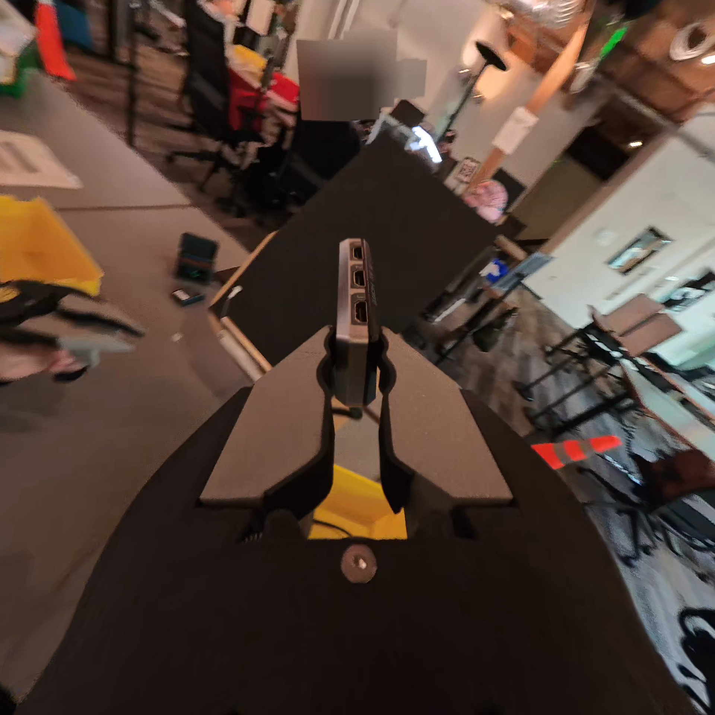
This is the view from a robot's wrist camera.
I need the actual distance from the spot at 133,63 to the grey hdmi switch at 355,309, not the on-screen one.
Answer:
Around 233.1 cm.
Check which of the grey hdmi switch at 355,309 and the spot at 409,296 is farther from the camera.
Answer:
The spot at 409,296.
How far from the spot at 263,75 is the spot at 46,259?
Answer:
Around 211.9 cm.
